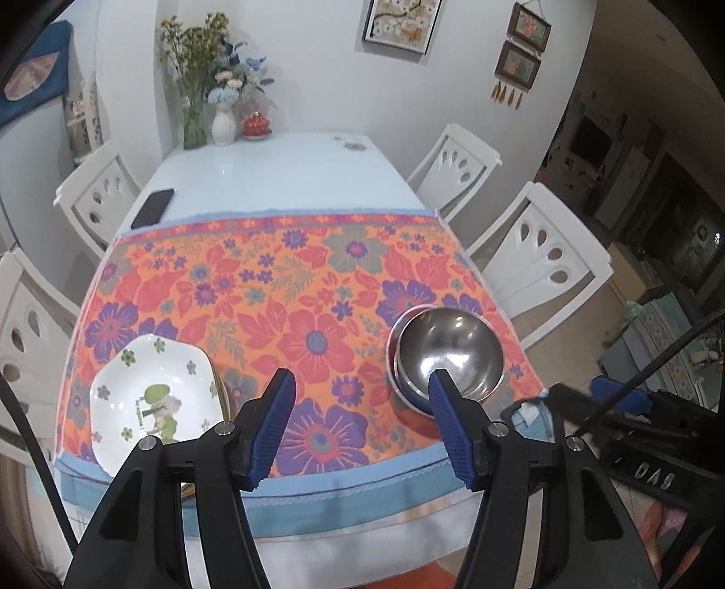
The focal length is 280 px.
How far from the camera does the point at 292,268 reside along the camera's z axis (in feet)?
1.47

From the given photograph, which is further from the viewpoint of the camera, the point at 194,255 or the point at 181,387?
the point at 194,255

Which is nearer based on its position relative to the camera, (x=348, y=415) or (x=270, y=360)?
(x=348, y=415)

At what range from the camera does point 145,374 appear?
0.858 ft

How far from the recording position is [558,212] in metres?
0.56

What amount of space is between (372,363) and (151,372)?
0.956ft

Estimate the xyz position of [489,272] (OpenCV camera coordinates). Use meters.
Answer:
(0.387, -0.087, 0.762)

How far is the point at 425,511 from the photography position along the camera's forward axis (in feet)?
0.82

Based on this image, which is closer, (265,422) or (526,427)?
(265,422)

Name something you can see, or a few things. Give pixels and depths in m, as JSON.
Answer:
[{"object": "bare white table", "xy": [272, 172], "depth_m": 0.681}, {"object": "steel bowl", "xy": [449, 351], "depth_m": 0.298}, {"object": "flowered cloth", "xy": [290, 290], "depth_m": 0.418}, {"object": "black phone", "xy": [153, 209], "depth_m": 0.504}]

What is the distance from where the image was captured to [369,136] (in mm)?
1033

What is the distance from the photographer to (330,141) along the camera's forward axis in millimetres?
913

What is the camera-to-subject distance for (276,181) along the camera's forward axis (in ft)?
2.14

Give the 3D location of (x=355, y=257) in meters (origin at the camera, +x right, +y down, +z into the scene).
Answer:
(-0.007, -0.080, 0.492)

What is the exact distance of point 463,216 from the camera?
1517mm

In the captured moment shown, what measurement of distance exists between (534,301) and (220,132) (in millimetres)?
1118

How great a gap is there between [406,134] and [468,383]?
1141 mm

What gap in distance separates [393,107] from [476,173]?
0.48 meters
